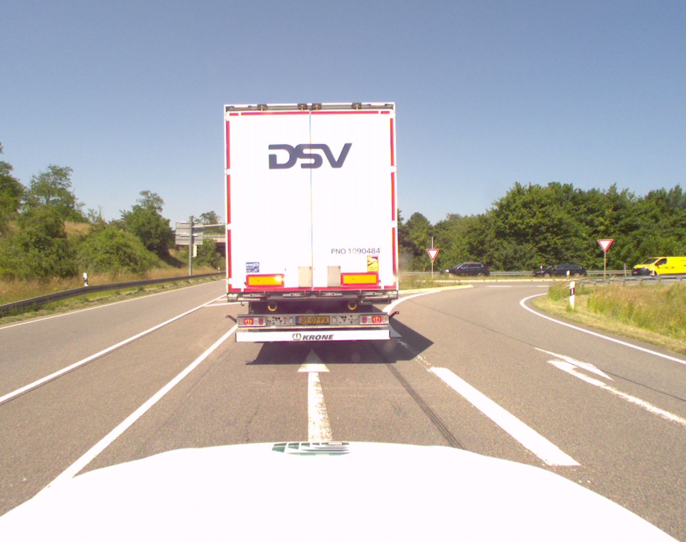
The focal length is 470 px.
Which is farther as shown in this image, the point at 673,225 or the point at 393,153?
the point at 673,225

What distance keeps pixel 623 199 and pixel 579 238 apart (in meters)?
6.78

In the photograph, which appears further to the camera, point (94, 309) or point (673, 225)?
point (673, 225)

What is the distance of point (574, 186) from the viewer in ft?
182

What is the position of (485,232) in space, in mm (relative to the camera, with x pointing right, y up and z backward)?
(15866, 4324, -55460)

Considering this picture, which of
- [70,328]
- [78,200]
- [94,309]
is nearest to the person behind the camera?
[70,328]

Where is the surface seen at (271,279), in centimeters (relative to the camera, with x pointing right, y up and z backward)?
(-111, -11, -701)

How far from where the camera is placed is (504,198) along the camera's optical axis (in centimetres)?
5596

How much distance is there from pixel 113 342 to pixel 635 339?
426 inches

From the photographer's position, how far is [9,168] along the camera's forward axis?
59.8 metres

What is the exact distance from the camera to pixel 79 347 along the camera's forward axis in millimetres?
8826

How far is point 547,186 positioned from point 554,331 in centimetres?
5105

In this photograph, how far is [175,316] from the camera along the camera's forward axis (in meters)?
14.0

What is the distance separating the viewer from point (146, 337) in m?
10.0

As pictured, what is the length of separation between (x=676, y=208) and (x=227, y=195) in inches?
2514

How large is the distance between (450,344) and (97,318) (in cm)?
1073

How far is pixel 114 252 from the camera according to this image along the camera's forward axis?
3345 centimetres

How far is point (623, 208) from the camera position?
53910mm

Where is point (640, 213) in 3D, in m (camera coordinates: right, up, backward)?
(33.21, 6.49, -56.36)

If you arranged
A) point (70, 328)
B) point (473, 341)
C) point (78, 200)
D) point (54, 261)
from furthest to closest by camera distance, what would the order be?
point (78, 200), point (54, 261), point (70, 328), point (473, 341)

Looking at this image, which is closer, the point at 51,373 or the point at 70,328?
the point at 51,373

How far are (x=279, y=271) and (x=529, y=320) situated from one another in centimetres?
874

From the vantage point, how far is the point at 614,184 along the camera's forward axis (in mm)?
57652
